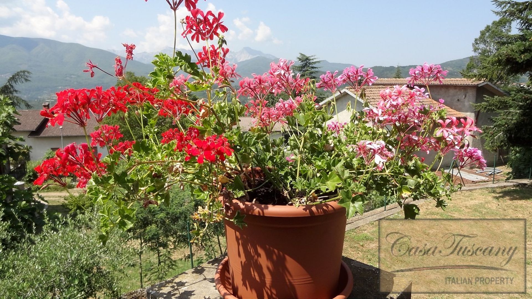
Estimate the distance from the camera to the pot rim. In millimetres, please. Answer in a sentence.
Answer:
By my estimate, the pot rim is 928 mm from the camera.
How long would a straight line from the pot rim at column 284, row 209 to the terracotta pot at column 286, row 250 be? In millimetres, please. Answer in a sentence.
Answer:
Measured in 3D, the distance from the pot rim at column 284, row 209 to the terracotta pot at column 286, row 250 is 108 mm.
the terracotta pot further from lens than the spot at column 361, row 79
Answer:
no
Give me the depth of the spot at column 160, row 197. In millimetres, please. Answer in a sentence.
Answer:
In this image, the depth of the spot at column 160, row 197 is roughly 958 mm.
